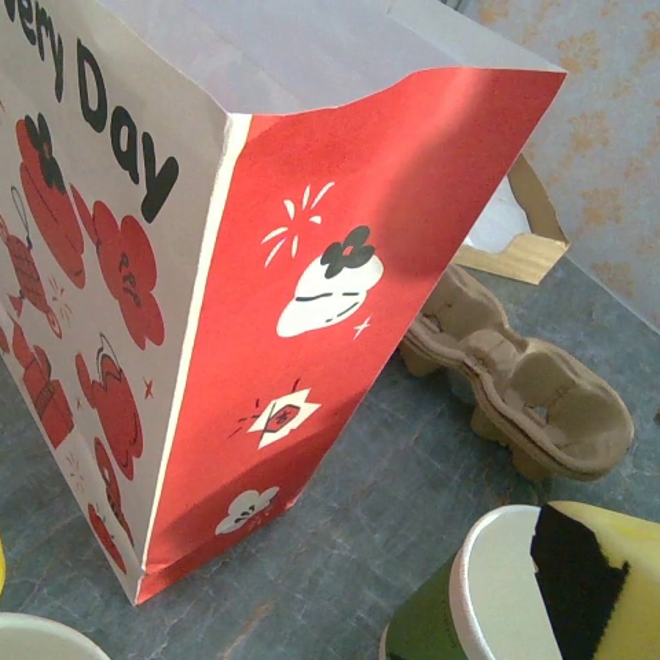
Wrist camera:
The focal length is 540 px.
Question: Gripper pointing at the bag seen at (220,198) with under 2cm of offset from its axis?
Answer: No

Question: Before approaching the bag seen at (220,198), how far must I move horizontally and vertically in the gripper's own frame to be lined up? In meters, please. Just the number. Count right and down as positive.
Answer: -0.008, -0.052

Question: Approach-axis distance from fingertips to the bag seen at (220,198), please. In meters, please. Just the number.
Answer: 0.026

